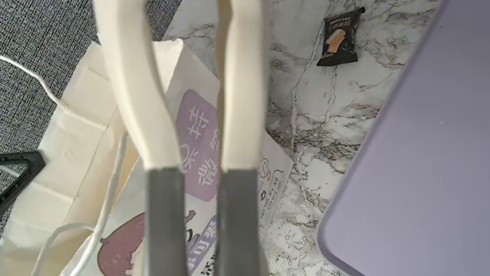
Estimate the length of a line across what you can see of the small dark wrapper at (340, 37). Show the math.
Physical size ≈ 7.0 cm
Opposite edges: (336, 64), (344, 13)
Apparent size = √((344 − 336)² + (64 − 13)²) = 52 px
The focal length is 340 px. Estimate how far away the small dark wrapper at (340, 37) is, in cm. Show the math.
Depth = focal length × physical size / apparent size = 340 × 7.0 / 52 = 45.8 cm
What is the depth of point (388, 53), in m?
0.434
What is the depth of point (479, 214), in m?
0.331
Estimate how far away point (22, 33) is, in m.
0.608
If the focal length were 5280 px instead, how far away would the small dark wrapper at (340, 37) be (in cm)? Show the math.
Depth = focal length × physical size / apparent size = 5280 × 7.0 / 52 = 710.8 cm
